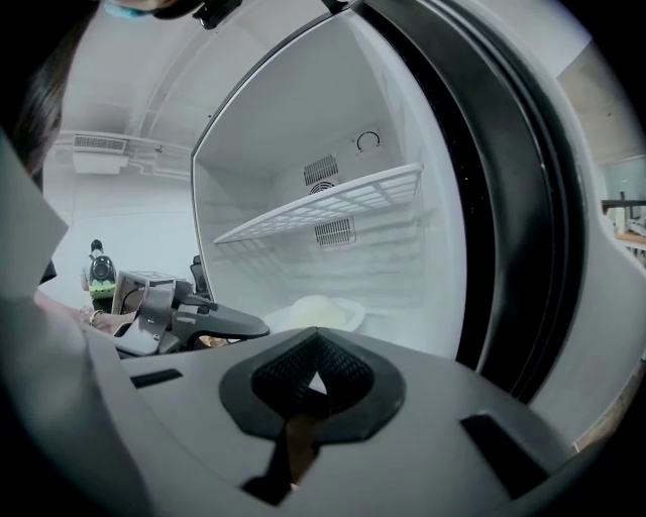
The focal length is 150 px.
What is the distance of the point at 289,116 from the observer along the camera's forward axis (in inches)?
8.08

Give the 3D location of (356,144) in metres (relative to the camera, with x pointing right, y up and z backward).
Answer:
(0.071, 0.228, -0.270)

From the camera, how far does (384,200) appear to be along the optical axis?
191 millimetres

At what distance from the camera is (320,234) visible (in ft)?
1.180

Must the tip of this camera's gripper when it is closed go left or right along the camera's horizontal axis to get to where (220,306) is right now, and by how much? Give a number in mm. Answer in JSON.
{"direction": "left", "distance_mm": 112}

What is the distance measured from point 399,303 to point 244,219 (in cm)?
39.8

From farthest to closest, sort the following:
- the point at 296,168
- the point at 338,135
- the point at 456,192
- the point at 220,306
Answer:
the point at 296,168 > the point at 338,135 > the point at 220,306 > the point at 456,192

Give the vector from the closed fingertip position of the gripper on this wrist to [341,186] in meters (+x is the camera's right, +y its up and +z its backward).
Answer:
(0.023, 0.111, -0.013)

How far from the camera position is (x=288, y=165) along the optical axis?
361mm

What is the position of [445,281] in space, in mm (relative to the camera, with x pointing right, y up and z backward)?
(82, -17, -84)

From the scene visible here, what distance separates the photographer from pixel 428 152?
0.068 metres

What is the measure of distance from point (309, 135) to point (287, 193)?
156 mm

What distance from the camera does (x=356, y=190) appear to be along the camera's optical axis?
0.126m

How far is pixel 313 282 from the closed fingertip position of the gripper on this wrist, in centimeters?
28.5

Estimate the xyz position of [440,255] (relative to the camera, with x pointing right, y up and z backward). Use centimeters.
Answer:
(8.3, 0.0, -9.1)

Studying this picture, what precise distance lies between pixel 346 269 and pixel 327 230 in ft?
0.322

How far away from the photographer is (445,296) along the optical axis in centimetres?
8.6

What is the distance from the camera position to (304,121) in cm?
22.5

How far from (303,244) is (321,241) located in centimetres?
5.5

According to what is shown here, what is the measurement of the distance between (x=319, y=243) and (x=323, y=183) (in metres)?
0.141

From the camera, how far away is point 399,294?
11.20 inches

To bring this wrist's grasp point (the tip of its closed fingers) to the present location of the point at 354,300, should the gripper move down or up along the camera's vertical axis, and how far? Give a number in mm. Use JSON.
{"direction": "down", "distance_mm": 49}

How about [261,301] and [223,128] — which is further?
[261,301]

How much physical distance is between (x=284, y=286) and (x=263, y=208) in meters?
0.226

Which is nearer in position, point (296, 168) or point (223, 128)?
point (223, 128)

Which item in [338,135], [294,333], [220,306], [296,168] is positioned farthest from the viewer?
[296,168]

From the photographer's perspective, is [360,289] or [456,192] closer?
[456,192]
